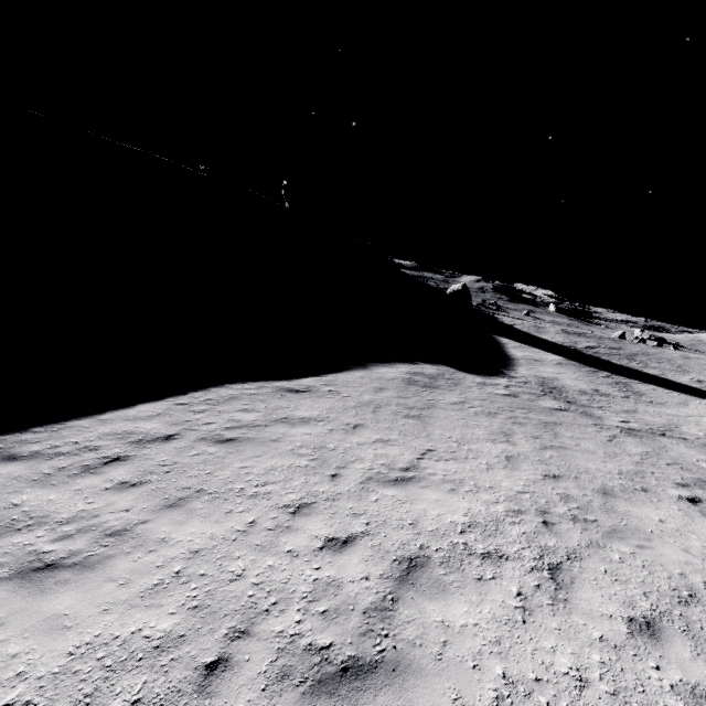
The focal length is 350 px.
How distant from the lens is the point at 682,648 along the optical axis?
4.35m

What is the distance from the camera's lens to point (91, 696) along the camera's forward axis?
131 inches

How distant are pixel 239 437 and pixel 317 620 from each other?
526 cm

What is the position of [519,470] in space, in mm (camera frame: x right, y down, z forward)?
(4078, 2886, 8672)

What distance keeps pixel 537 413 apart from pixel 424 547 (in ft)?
35.1

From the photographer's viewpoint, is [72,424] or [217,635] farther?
[72,424]

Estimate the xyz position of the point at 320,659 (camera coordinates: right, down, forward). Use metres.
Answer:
(-0.35, 3.33, 3.84)

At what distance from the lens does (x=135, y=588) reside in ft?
14.8

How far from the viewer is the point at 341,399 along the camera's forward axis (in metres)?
12.2

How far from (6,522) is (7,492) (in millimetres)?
894

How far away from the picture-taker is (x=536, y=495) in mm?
7578

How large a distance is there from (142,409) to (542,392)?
18.2 metres

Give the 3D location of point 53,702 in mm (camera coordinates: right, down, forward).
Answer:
(-2769, 3228, 3264)

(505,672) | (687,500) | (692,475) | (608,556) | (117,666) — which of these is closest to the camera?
(117,666)

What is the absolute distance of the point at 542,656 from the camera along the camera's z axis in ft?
13.2

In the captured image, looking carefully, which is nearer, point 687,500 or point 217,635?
point 217,635

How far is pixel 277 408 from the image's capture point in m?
10.8

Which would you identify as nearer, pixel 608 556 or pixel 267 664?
pixel 267 664

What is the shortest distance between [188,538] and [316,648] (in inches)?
103

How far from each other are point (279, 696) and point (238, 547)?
217cm

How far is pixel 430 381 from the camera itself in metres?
16.6

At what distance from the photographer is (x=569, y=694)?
3.66 m

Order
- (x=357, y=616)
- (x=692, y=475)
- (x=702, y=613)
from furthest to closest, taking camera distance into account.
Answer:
(x=692, y=475)
(x=702, y=613)
(x=357, y=616)
